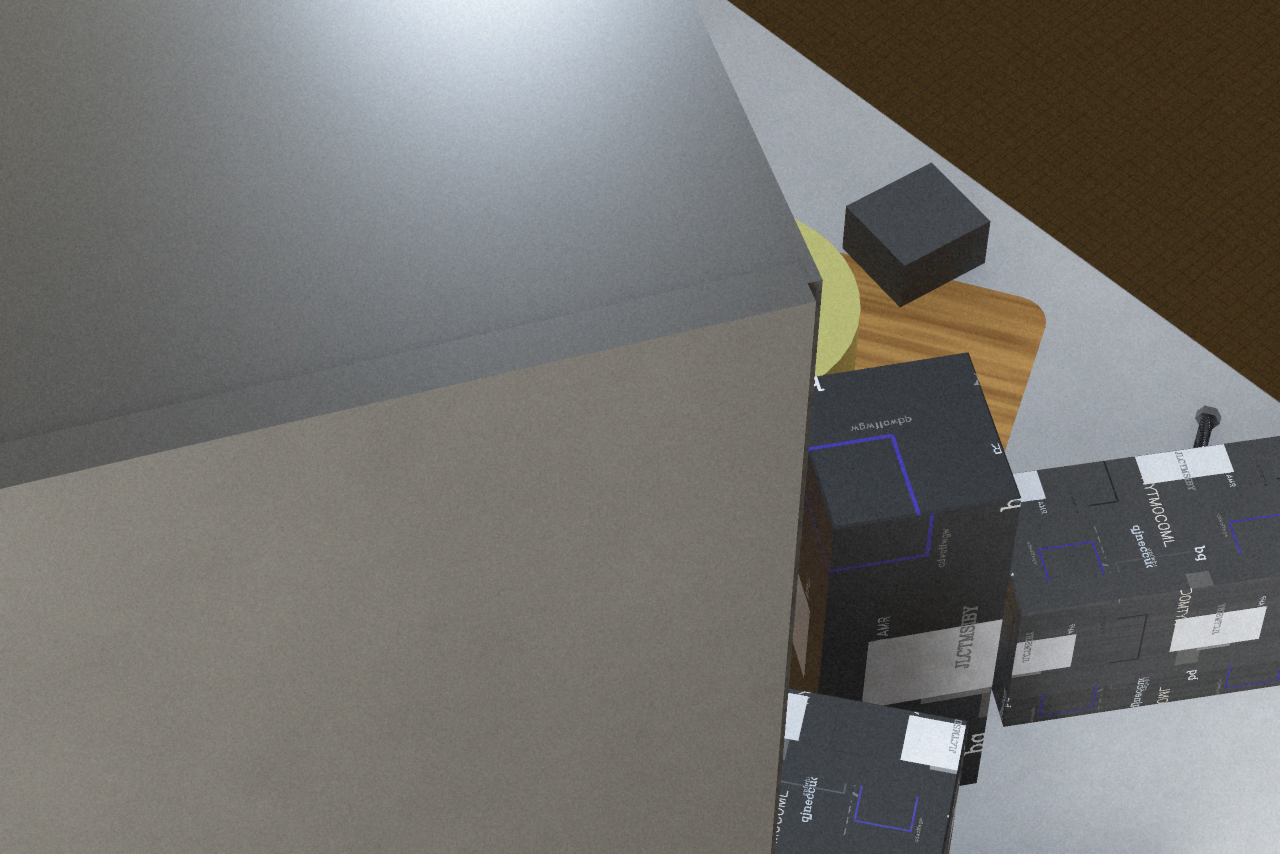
How far would I have to move to get from the block located at x=915, y=234 to the bolt located at x=1206, y=425 in a straight line? Reply in plain English.

The estimated distance from the bolt located at x=1206, y=425 to the block located at x=915, y=234 is 0.15 m.

Which is the far one, the bolt located at x=1206, y=425 or the box located at x=905, y=543? Reply in plain English.

Comparing the bolt located at x=1206, y=425 with the box located at x=905, y=543, the object at greater depth is the bolt.

What is the depth separation between the point at x=812, y=457 and the block located at x=915, y=234, the farther of the two? Reply in plain English.

The block located at x=915, y=234 is farther from the camera than the point at x=812, y=457 by 0.28 m.

Which is nearer to the camera, would you say: the point at x=860, y=159 or the point at x=542, y=536? Reply in plain English.

Comparing the point at x=860, y=159 and the point at x=542, y=536, the smaller distance from the camera belongs to the point at x=542, y=536.

